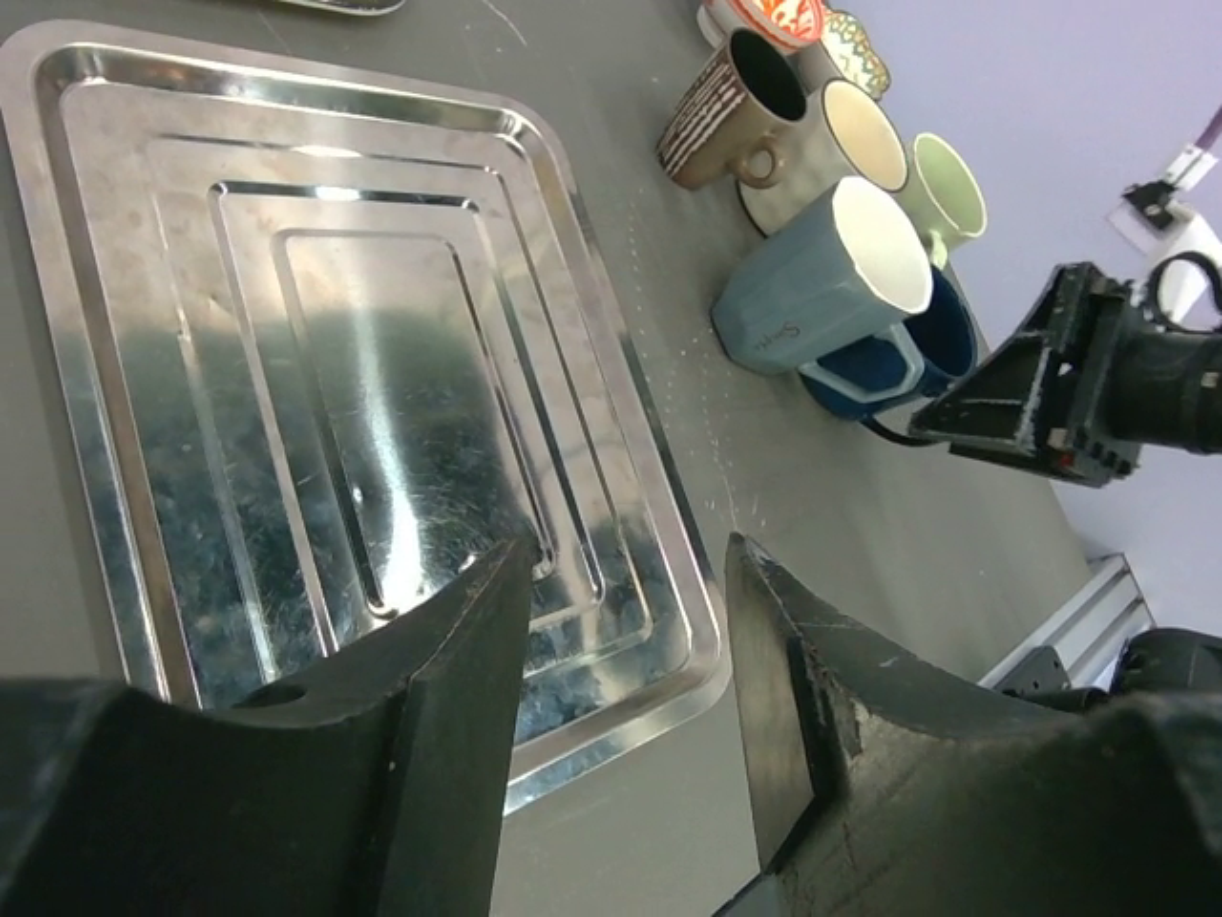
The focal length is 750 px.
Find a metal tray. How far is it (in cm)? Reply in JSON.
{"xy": [346, 358], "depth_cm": 32.6}
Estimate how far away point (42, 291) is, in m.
0.26
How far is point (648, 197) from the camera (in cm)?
48.3
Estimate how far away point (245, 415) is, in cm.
29.2
